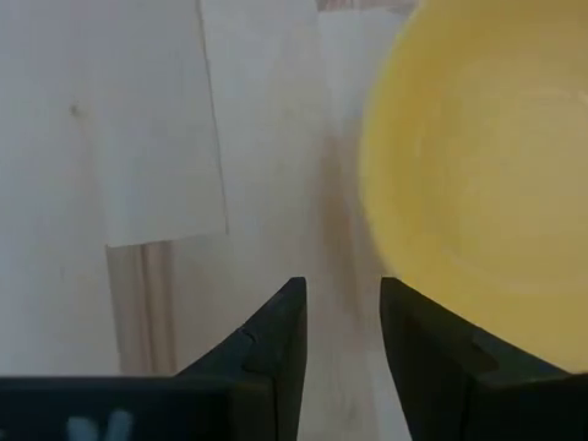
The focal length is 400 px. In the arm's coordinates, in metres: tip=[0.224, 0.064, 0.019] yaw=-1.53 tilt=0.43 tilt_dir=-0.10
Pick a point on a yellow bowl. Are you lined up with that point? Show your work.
Yellow bowl: at (528, 148)
Spot straight below the gripper: (328, 280)
Error right in the picture ≈ 0.075 m
Error up in the picture ≈ 0.050 m
Picture right, in the arm's axes = (cos(yaw), sin(yaw)) = (cos(-1.53), sin(-1.53)) = (0.041, -0.999)
Picture up, in the arm's axes = (-sin(yaw), cos(yaw)) = (0.999, 0.041)
Move = error right * picture right + error up * picture up = 0.075 * (0.041, -0.999) + 0.050 * (0.999, 0.041) = (0.053, -0.073) m
New position = tip + move = (0.224, 0.064) + (0.053, -0.073) = (0.277, -0.009) m
Length of the move = sqrt(0.053^2 + (-0.073)^2) = 0.090 m
Lined up (within 0.02 m)? 0.090 >= 0.02, so no
